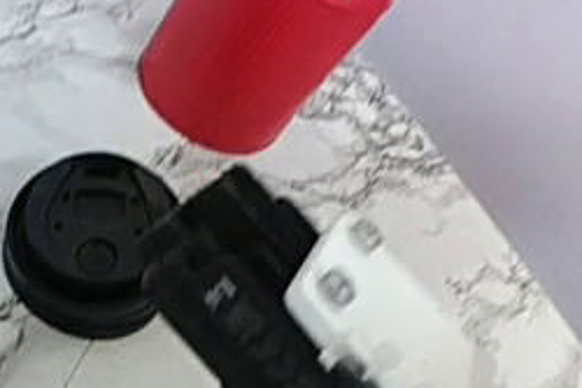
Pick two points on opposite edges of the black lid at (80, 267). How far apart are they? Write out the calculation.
Actual size ≈ 9.0 cm
Endpoints: (68, 334), (102, 154)
Apparent size = sqrt((102 - 68)^2 + (334 - 154)^2) = 183 px
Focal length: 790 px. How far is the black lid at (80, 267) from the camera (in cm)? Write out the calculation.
Depth = focal length * actual size / apparent size = 790 * 9.0 / 183 = 38.9 cm
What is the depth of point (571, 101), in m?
0.574
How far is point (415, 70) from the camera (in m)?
0.664
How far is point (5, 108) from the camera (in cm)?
42.3
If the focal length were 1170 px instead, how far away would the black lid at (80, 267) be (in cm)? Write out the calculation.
Depth = focal length * actual size / apparent size = 1170 * 9.0 / 183 = 57.5 cm
